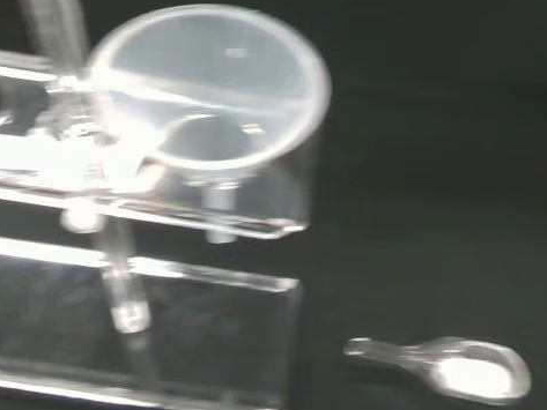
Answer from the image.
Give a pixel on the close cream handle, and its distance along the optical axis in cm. I can't find the close cream handle in this picture.
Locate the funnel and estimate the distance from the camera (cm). 207,91, 31.8 centimeters
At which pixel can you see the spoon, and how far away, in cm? 451,365, 43.6 centimeters
